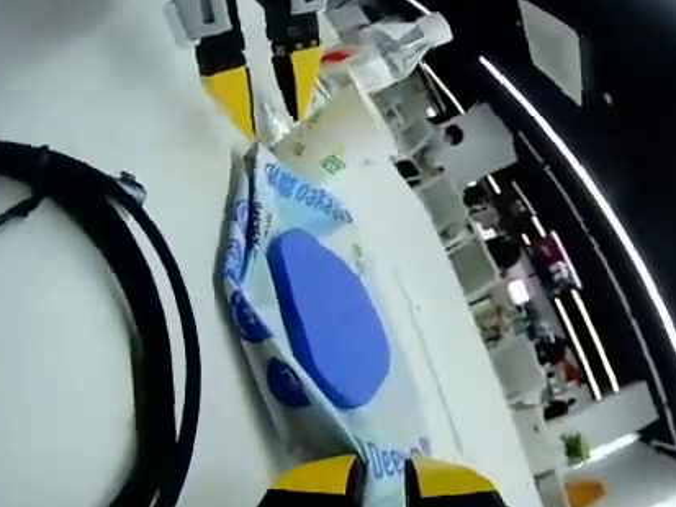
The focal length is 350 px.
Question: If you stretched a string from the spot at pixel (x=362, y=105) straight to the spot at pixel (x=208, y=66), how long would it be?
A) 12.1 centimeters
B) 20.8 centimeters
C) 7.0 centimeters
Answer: A)

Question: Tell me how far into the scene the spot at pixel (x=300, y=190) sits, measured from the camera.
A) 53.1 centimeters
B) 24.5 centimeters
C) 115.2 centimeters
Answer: B)

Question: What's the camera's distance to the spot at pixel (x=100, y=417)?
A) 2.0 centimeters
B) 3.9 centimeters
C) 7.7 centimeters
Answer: C)

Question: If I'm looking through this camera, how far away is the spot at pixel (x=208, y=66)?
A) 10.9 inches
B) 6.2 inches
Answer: B)

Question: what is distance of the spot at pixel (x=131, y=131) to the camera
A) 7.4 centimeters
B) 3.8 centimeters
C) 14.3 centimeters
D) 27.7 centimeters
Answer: C)

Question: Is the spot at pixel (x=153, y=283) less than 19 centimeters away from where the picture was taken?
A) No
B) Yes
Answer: B)

